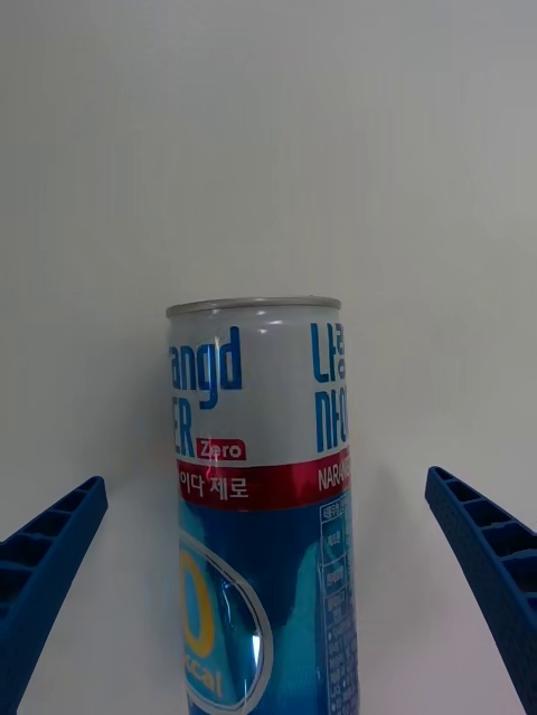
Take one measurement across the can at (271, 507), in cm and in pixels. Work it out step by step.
True size ≈ 4.8 cm
Edges: (179, 512), (350, 503)
Size in pixels = √((350 − 179)² + (512 − 503)²) = 171 px
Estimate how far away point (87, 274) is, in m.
0.144
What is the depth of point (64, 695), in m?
0.143
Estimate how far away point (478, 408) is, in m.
0.198
